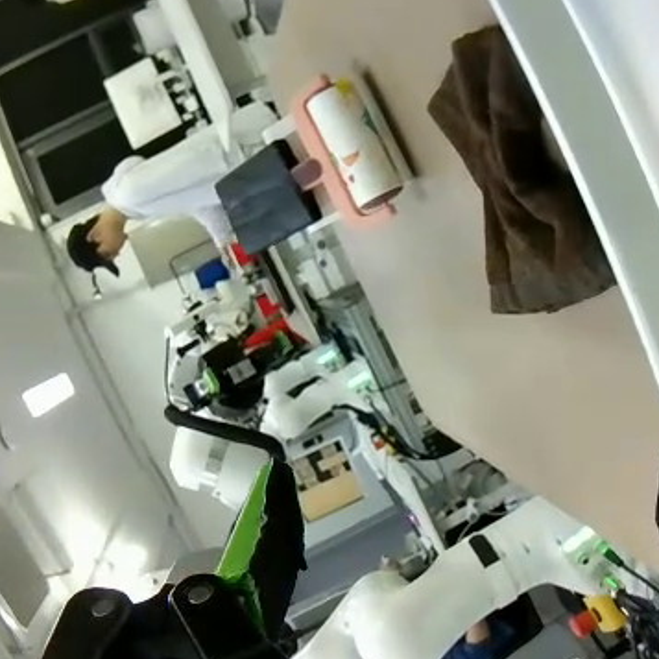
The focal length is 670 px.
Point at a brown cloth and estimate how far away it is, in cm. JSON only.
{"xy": [545, 255], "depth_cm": 34.4}
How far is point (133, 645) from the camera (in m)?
0.089
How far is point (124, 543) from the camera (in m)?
4.025
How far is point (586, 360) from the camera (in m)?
0.416
